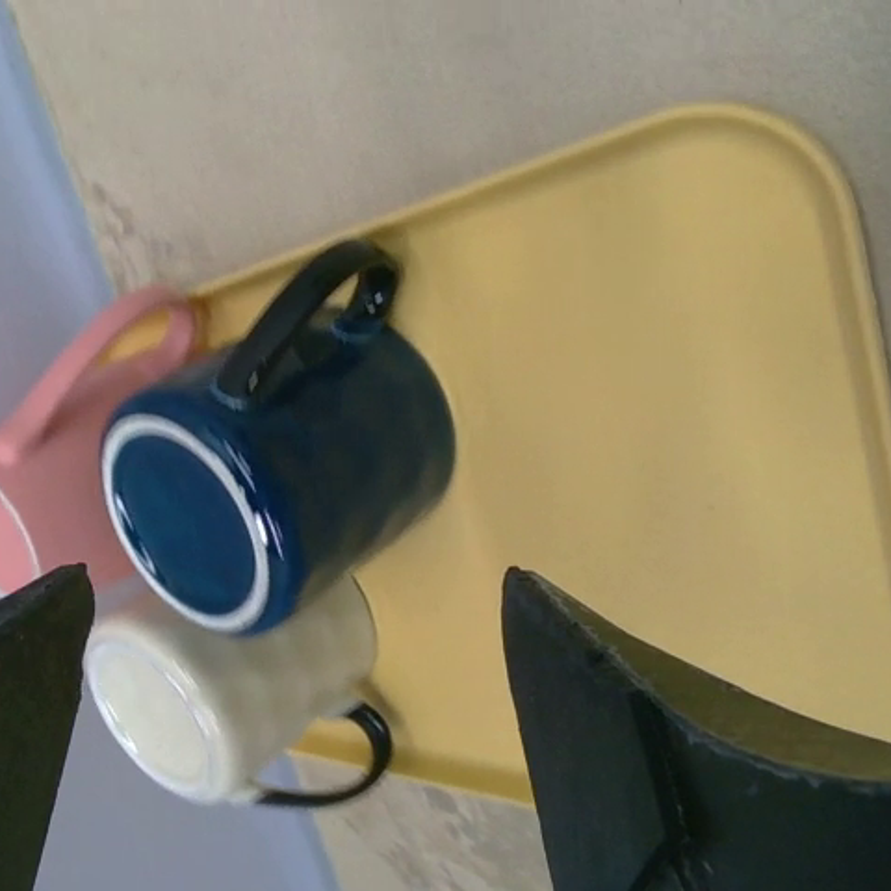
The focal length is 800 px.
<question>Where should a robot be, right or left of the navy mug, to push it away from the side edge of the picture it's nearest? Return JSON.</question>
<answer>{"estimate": "left"}</answer>
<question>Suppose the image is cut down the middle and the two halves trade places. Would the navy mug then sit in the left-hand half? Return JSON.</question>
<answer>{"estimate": "no"}</answer>
